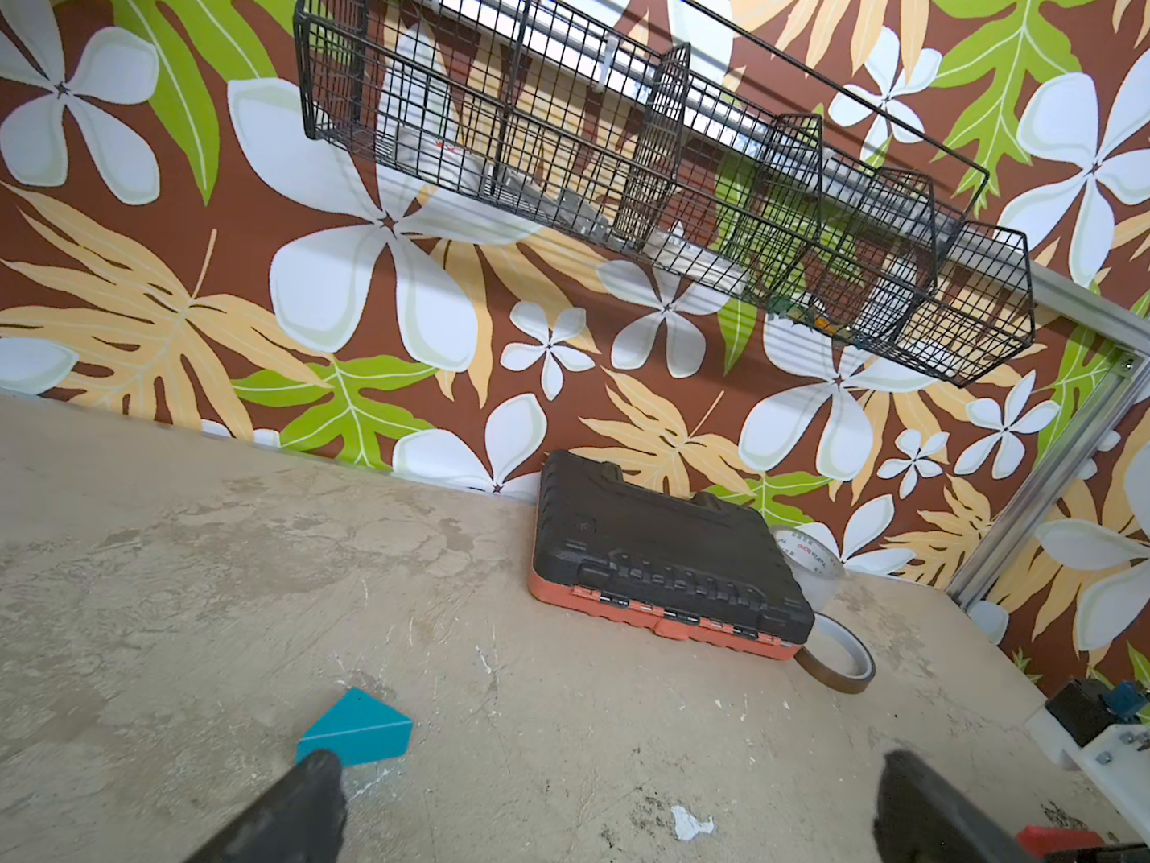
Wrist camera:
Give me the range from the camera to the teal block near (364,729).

The teal block near (364,729) sits about 30 cm away.

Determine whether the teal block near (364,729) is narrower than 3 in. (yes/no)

Yes

